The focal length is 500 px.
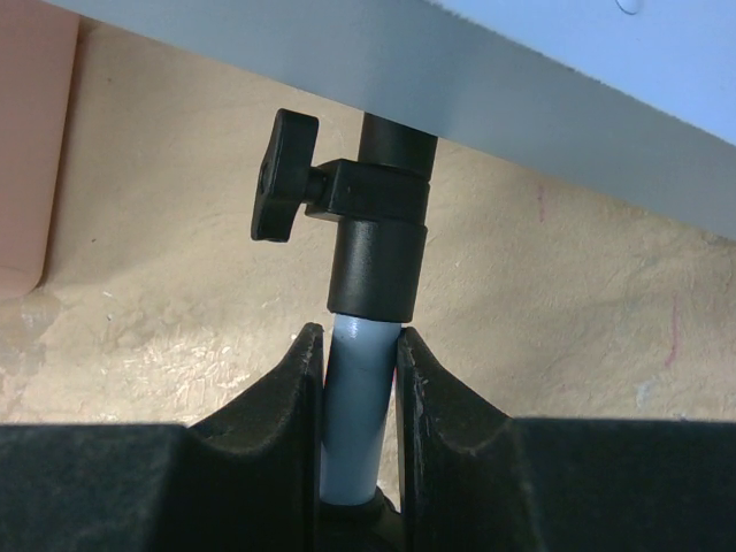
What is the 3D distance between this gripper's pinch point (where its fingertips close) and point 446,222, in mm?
93

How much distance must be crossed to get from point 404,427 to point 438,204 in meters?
0.131

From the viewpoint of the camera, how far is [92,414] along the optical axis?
253mm

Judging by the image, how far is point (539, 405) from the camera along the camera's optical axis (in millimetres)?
200

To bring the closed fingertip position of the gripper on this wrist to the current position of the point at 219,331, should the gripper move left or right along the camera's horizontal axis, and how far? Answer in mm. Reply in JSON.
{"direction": "left", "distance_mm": 71}

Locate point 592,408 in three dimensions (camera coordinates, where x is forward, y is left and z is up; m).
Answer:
(0.194, -0.088, -0.052)

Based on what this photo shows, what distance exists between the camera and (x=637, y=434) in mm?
33

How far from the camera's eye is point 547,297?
207mm

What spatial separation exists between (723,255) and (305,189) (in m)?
0.170

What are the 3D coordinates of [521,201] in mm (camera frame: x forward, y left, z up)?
(217, -67, 32)

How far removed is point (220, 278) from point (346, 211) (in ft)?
0.453

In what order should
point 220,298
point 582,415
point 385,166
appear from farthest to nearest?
point 220,298 → point 582,415 → point 385,166

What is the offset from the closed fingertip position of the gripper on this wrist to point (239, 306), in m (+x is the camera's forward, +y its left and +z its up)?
(0.093, 0.060, 0.003)

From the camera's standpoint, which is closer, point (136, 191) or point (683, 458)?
point (683, 458)

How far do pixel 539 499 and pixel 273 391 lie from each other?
6.6cm

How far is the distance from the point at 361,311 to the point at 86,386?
198 mm

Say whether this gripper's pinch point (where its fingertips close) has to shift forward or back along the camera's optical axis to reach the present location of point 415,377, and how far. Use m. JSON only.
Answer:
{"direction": "back", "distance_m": 0.048}

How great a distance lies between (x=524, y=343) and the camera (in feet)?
0.675

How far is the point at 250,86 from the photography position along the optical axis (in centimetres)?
26.5

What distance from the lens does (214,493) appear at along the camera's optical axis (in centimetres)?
4.7

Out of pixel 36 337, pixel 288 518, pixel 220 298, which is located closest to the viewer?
pixel 288 518

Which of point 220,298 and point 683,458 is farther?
point 220,298

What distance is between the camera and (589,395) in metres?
0.196

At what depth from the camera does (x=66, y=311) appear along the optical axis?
0.883 feet

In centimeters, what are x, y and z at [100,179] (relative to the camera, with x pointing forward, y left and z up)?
(28.0, 15.0, 5.4)

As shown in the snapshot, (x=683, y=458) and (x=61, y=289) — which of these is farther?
(x=61, y=289)

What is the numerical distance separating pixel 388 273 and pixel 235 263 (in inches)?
5.39
